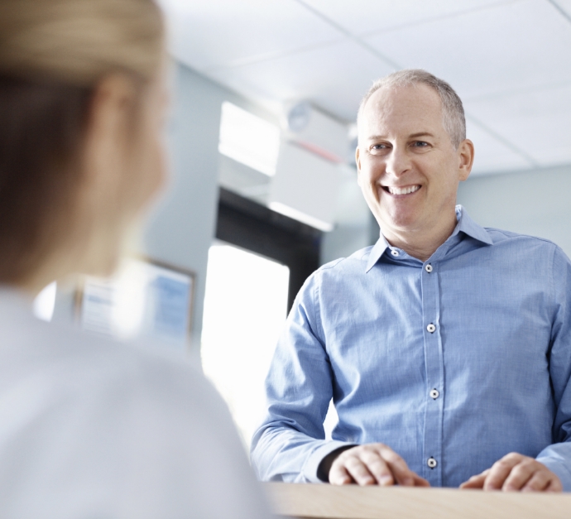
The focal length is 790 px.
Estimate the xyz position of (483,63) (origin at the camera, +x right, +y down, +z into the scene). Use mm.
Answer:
(861, -852, 3426)

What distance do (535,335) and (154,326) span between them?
2289 millimetres

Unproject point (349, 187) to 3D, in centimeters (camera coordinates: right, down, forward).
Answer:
(40, -45, 496)

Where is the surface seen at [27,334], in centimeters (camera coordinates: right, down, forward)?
(-14, 4, 43)

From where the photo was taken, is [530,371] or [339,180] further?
[339,180]

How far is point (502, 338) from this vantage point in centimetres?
139

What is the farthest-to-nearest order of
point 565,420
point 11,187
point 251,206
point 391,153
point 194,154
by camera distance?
point 251,206, point 194,154, point 391,153, point 565,420, point 11,187

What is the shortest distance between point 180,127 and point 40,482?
3360 millimetres

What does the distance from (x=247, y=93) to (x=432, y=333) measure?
2.71 metres

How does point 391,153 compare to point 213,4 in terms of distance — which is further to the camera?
point 213,4

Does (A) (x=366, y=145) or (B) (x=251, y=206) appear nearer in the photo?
(A) (x=366, y=145)

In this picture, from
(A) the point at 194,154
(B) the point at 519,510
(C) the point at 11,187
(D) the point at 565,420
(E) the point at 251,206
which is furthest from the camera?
(E) the point at 251,206

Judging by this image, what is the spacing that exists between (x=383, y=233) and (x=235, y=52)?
212cm

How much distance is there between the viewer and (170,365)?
441 mm

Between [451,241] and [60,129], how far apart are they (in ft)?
3.80

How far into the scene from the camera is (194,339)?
3.63 meters

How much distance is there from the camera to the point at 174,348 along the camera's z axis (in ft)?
1.54

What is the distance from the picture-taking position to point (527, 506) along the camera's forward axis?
0.73 meters

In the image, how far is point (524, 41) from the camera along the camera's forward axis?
10.6ft

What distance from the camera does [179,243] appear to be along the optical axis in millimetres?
3646

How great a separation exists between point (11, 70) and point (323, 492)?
0.55 metres

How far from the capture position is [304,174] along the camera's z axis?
4.02 m

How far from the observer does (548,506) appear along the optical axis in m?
0.71
